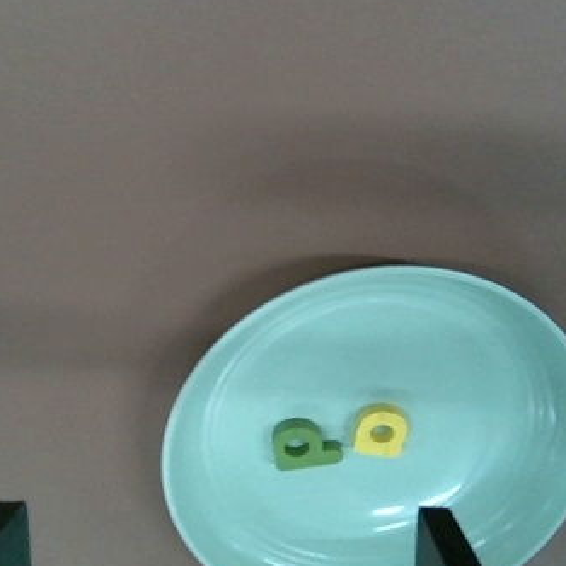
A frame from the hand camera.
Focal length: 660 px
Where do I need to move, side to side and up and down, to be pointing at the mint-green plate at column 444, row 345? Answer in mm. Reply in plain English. Roughly 91 mm to the right and 14 mm up.
